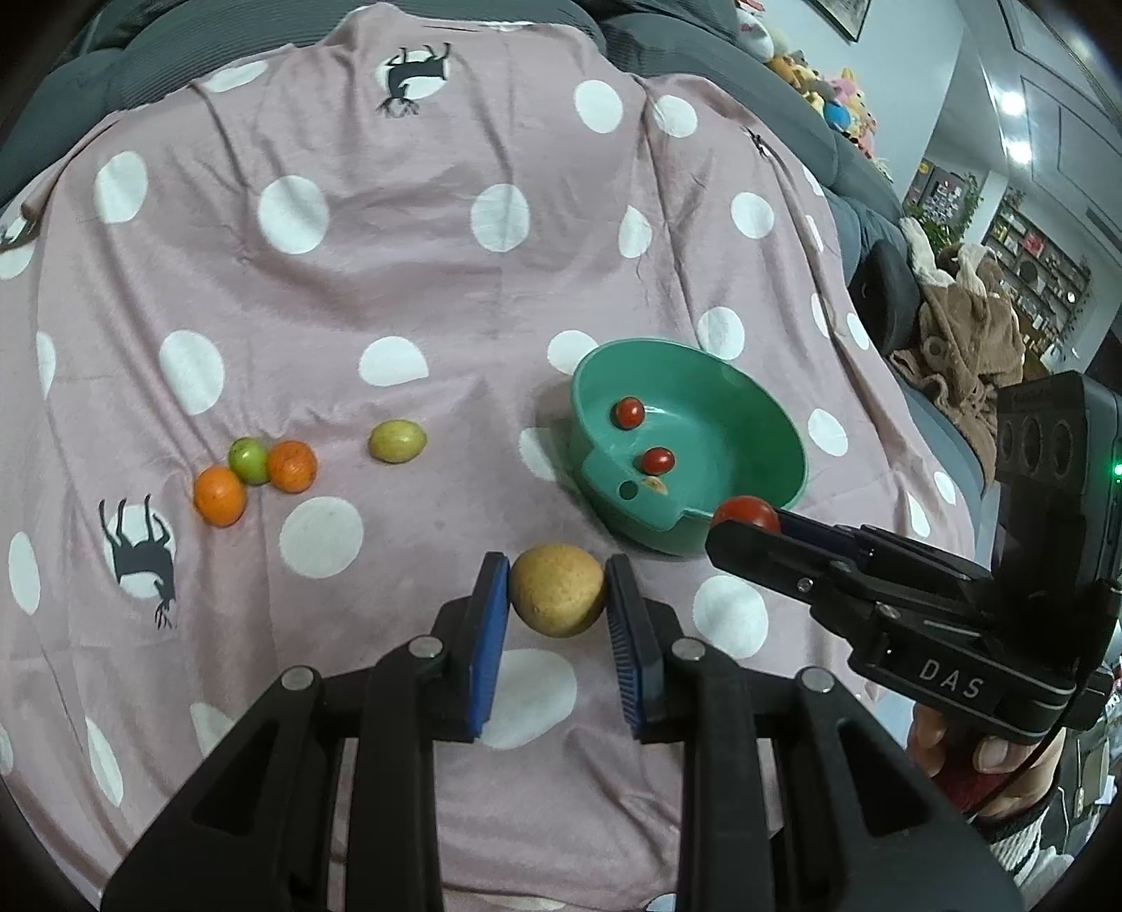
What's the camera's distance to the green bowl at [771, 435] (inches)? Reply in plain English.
Relative to the camera, the green bowl at [771, 435] sits at a depth of 14.4 in.
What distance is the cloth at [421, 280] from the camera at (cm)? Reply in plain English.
The camera is separated from the cloth at [421, 280] by 36.4 cm.
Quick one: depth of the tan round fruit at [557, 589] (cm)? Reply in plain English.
The camera sees the tan round fruit at [557, 589] at a depth of 10.4 cm.
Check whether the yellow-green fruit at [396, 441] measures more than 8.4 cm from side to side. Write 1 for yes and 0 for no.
0
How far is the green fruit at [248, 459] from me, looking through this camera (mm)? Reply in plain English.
Along the camera's viewing axis, the green fruit at [248, 459] is 268 mm out.
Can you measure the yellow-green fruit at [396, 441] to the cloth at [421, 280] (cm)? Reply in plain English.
The distance of the yellow-green fruit at [396, 441] from the cloth at [421, 280] is about 16.0 cm.
